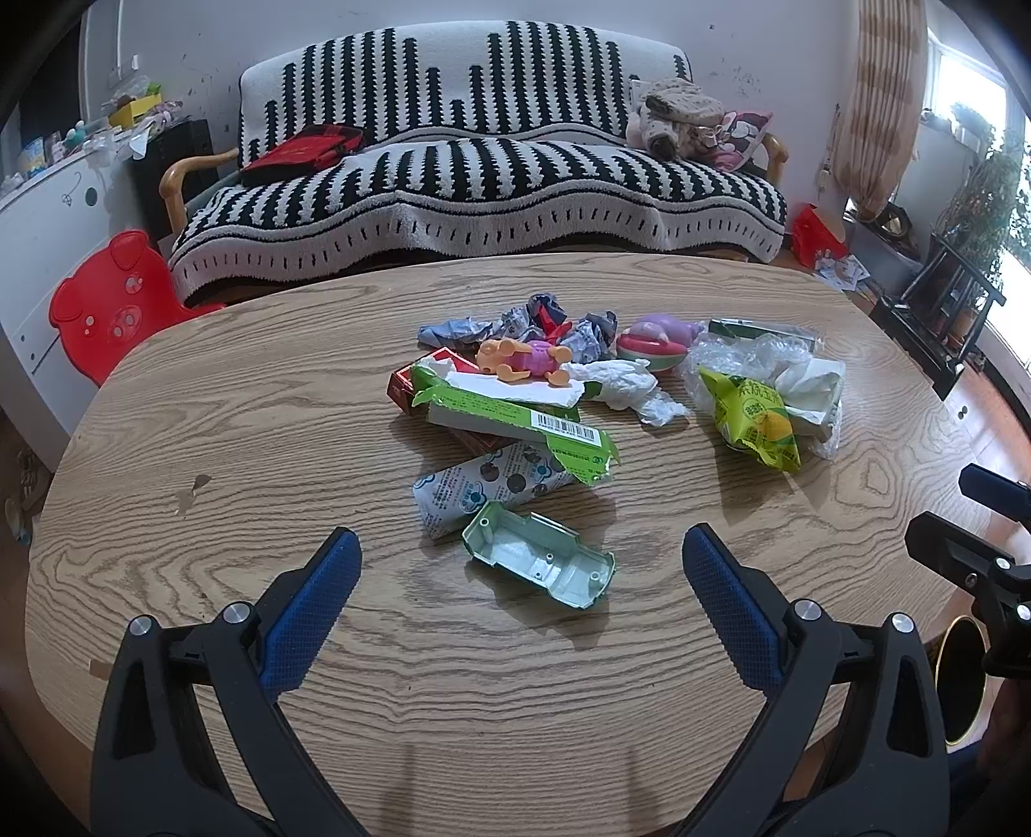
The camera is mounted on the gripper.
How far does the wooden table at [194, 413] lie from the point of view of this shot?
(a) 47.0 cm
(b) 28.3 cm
(b)
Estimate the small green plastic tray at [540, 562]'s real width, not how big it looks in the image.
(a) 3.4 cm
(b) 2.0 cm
(a)
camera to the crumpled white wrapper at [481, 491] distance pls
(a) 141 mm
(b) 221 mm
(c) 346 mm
(b)
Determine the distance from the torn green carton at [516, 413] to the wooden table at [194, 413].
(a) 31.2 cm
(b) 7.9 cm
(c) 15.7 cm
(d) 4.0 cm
(a)
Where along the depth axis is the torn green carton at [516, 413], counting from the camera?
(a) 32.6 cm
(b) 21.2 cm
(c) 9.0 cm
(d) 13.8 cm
(b)
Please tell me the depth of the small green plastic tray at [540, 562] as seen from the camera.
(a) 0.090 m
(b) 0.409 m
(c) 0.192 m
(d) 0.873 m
(c)
